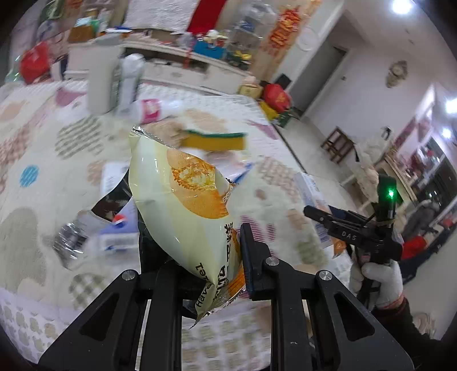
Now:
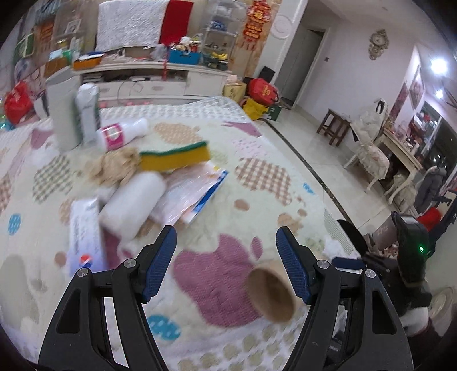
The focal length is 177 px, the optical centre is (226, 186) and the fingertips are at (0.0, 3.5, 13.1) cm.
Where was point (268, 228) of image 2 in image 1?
[281, 218]
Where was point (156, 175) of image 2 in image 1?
[202, 153]
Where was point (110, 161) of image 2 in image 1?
[159, 131]
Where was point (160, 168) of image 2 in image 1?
[203, 148]
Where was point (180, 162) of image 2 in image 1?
[221, 146]
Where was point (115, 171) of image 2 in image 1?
[163, 142]
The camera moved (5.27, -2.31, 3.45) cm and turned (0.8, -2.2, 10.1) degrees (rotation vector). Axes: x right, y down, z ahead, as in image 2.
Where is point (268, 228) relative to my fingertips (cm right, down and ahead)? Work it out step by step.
In image 1: (281, 218)
Lens distortion: small
Without the rotation = (281, 218) rotated by (-0.8, 2.2, -10.1) degrees = (294, 210)
Shift in x = 294 - 268 = 26 px
Pixels from centre = 294 - 226 = 68 px
Depth = (focal length * move right - pixels from centre * move ahead) / shift = (177 * 5.27 - 68 * 3.45) / 26 = (932.79 - 234.6) / 26 = 698.19 / 26 = 26.9 cm
Right of the camera ~ 6.8 cm
Down from the camera ~ 6.5 cm
From the fingertips = (right, down, depth) - fingertips = (6.8, 6.5, 26.9) - (0.0, 3.5, 13.1) = (6.8, 3.0, 13.8) cm
Is that point where the fingertips would close? no
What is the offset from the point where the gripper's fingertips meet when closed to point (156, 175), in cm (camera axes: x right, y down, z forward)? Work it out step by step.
In image 1: (202, 153)
Lens distortion: too large to triangulate
Depth by eye ~ 20.9 cm
Right of the camera ~ -8.8 cm
Down from the camera ~ -1.4 cm
From the fingertips = (right, down, depth) - fingertips = (-8.8, -1.4, 20.9) - (0.0, 3.5, 13.1) = (-8.8, -4.9, 7.8) cm
Is that point where the fingertips would close? no
